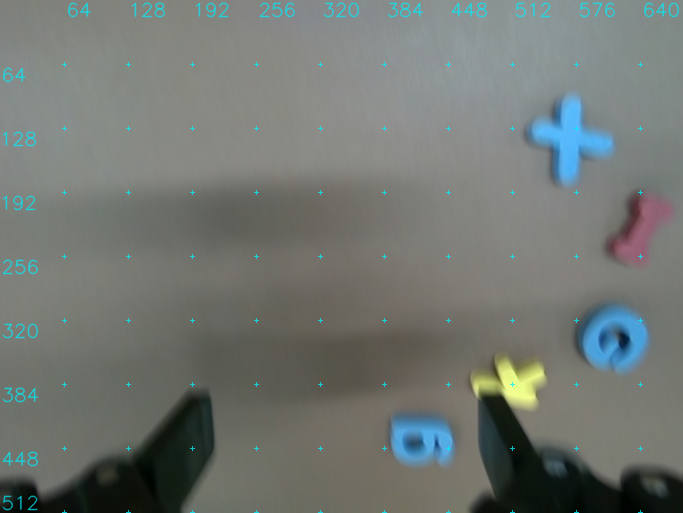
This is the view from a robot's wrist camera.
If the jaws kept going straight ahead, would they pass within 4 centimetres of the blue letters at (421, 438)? no
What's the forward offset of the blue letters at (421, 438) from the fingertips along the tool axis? 7.4 centimetres
